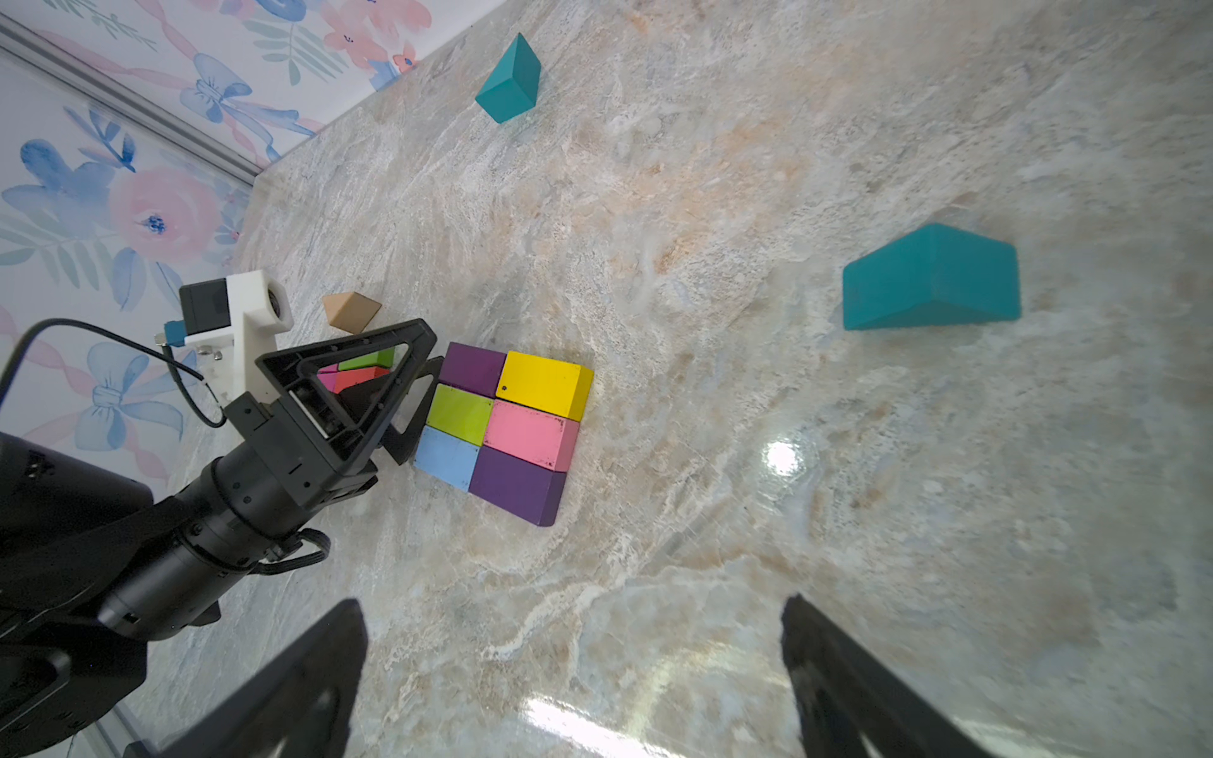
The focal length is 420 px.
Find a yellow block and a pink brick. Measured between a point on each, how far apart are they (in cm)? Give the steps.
Yellow block: pixel (545, 385), depth: about 26.1 cm
Pink brick: pixel (528, 433), depth: about 25.9 cm
Offset across the image: about 2.9 cm
Depth offset = 26.1 - 25.9 = 0.2 cm
Straight-line distance = sqrt(offset across the image^2 + depth offset^2) = sqrt(2.9^2 + 0.2^2) = 2.9 cm
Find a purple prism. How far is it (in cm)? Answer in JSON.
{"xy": [512, 482], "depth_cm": 25.7}
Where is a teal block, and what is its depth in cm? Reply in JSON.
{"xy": [941, 277], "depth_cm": 15.8}
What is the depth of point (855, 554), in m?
0.174
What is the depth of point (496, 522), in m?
0.276
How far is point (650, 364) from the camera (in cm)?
24.3
